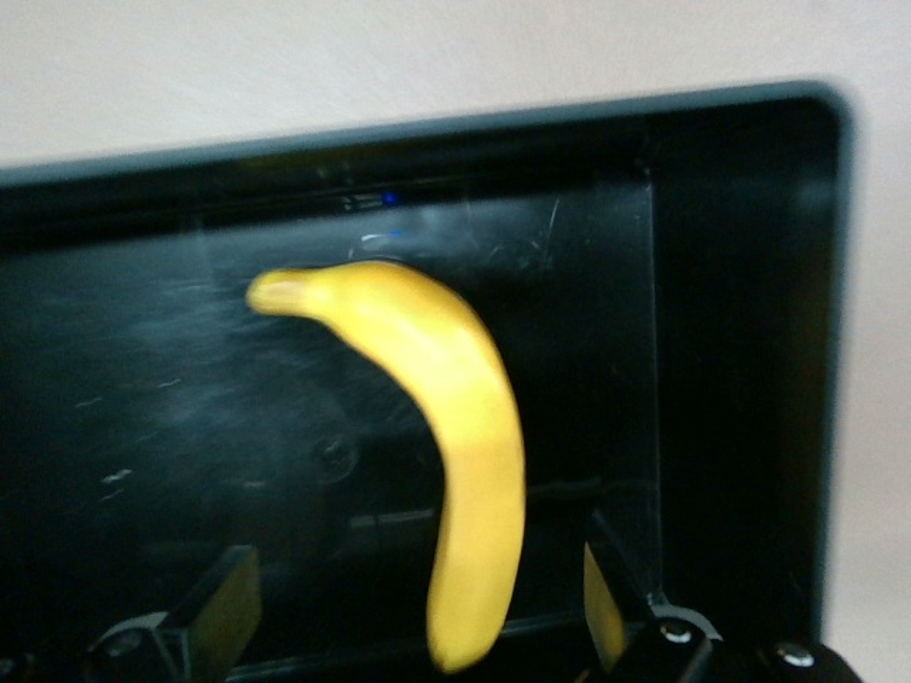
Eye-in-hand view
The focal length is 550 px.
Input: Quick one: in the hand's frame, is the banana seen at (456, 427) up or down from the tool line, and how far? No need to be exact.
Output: 28 millimetres up
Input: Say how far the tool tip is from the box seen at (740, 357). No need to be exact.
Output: ~126 millimetres
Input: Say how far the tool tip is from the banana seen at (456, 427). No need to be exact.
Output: ~55 millimetres
